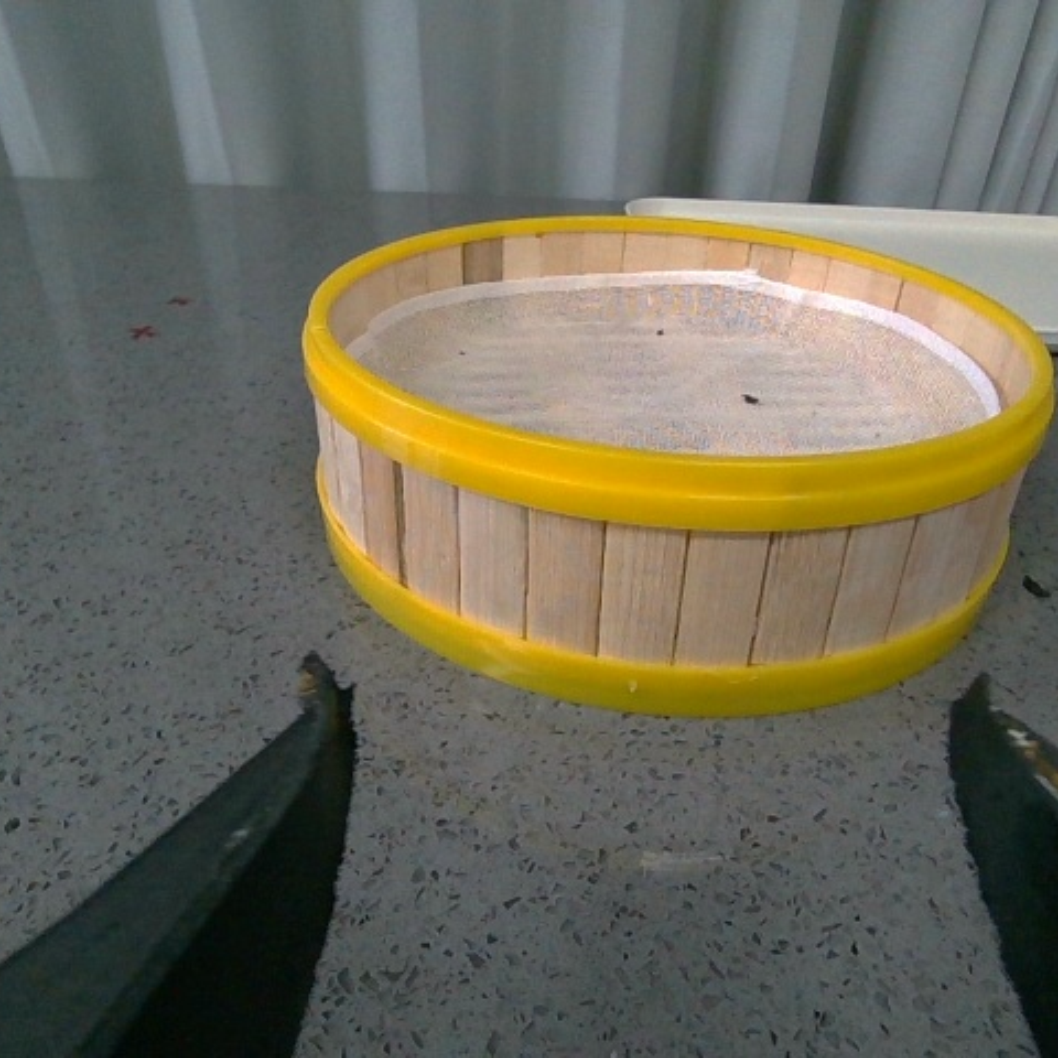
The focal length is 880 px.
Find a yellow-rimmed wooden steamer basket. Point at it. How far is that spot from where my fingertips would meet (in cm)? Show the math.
Where the fingertips would meet: pixel (642, 727), depth ≈ 10.2 cm
Yellow-rimmed wooden steamer basket: pixel (638, 578), depth ≈ 19.1 cm
Ahead = object depth - fingertip depth = 19.1 - 10.2 = 8.9 cm
Right of the fingertips ≈ 0.7 cm
Down from the fingertips ≈ -1.3 cm
Distance = √(ahead² + right² + down²) = √(8.9² + 0.7² + (-1.3)²) = 9.0 cm
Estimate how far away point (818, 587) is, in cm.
19.4
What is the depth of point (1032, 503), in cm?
30.9
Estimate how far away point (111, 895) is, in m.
0.07
